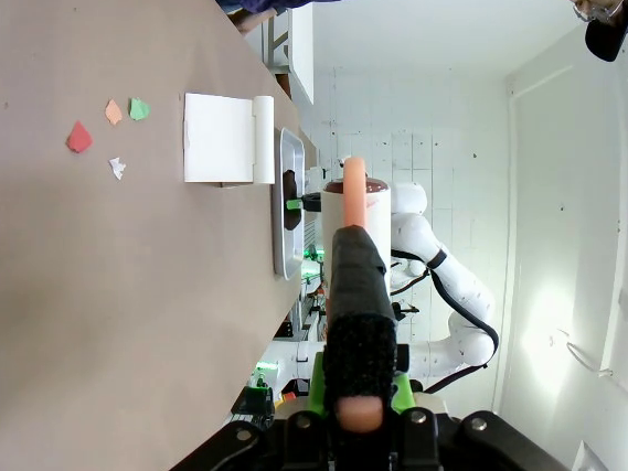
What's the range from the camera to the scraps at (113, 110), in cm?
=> 28.3 cm.
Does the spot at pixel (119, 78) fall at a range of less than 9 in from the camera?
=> Nope.
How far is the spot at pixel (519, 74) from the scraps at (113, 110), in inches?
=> 158.4 in.
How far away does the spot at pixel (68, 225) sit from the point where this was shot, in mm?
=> 236 mm.
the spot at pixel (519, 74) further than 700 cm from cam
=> Nope.
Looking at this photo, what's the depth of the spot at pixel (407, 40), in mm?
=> 3014 mm.
